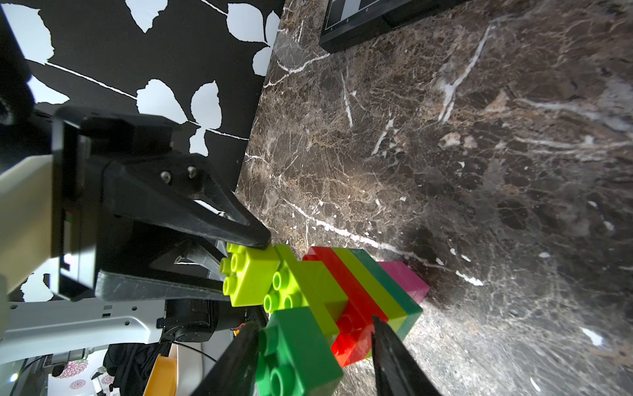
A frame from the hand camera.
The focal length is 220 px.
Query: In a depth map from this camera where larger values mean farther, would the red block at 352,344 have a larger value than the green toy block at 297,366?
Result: Yes.
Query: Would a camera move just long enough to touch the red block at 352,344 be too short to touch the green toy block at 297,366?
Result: No.
